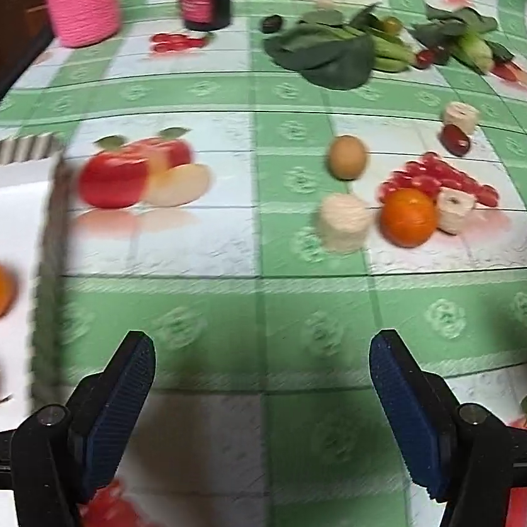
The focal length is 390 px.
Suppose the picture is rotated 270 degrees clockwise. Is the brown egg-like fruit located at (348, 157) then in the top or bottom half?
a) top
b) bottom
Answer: a) top
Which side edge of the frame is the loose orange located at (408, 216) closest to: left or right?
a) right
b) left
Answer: a) right
